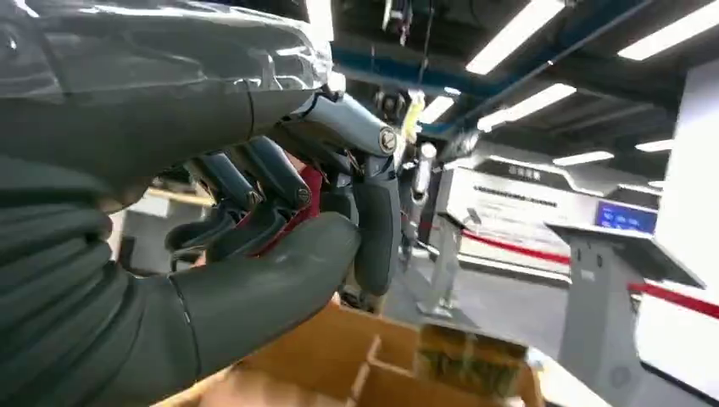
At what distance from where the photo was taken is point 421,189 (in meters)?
2.175

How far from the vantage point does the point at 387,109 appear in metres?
2.378
